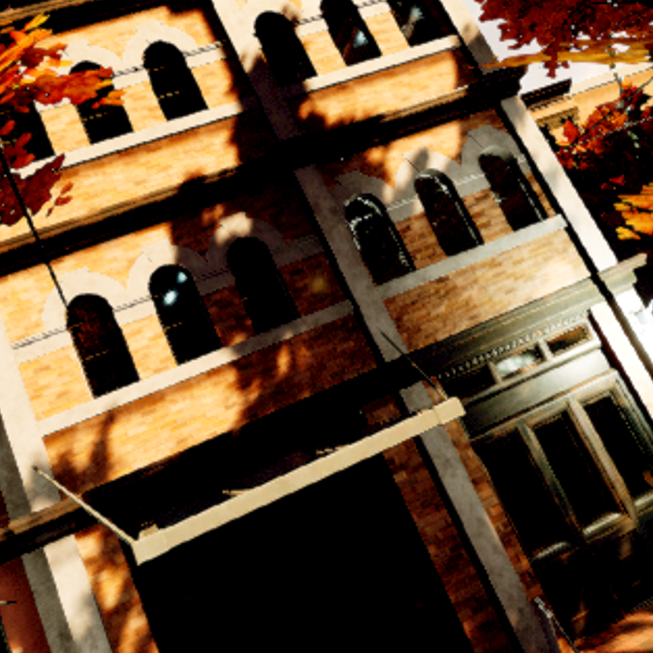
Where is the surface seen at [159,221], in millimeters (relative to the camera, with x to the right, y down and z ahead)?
(-2000, -1252, 7563)

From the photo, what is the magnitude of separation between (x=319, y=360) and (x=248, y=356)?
81 centimetres

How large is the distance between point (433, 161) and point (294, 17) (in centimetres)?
266

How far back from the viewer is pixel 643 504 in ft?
27.5

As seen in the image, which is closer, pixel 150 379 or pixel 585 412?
pixel 150 379

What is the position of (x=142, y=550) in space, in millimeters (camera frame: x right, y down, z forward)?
(-1226, 1444, 4348)

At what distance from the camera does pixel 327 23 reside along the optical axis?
350 inches

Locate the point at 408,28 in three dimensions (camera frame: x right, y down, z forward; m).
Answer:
(1.10, -4.19, 9.21)

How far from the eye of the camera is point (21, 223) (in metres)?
7.03

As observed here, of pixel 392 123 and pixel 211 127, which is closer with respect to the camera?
pixel 211 127

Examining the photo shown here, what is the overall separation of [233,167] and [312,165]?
959mm

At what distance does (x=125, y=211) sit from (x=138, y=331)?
1.40m

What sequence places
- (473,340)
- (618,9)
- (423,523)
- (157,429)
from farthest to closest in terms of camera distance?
(473,340) > (423,523) > (157,429) > (618,9)

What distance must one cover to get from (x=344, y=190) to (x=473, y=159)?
5.91 ft

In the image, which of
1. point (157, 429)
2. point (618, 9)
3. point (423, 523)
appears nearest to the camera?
point (618, 9)

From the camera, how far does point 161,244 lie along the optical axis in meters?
7.47

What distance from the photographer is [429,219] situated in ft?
28.1

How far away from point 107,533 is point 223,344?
7.55ft

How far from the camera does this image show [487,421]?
817cm

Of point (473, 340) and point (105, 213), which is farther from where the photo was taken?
point (473, 340)

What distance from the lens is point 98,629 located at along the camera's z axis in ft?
20.8

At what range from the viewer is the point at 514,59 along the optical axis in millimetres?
6807

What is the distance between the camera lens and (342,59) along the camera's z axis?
28.3 feet
